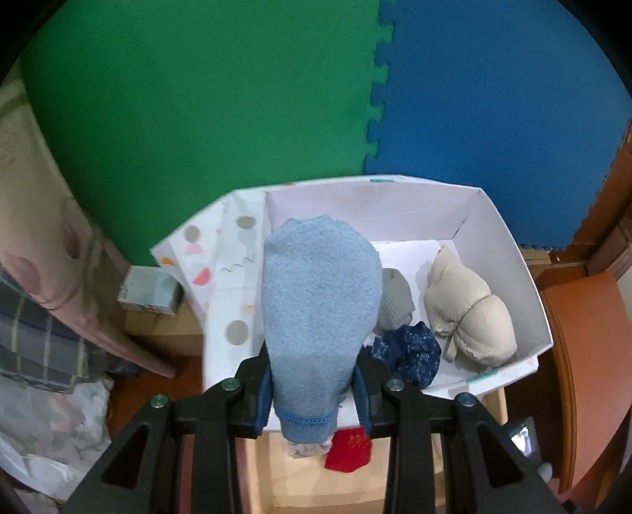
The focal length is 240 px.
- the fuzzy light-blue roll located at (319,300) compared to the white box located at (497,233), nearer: the fuzzy light-blue roll
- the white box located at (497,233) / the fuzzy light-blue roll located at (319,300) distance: 11.4 in
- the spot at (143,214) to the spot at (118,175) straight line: 4.6 in
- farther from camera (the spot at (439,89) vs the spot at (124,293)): the spot at (124,293)
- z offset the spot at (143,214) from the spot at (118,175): 3.7 in
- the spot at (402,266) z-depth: 13.1 in
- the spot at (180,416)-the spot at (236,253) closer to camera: the spot at (180,416)
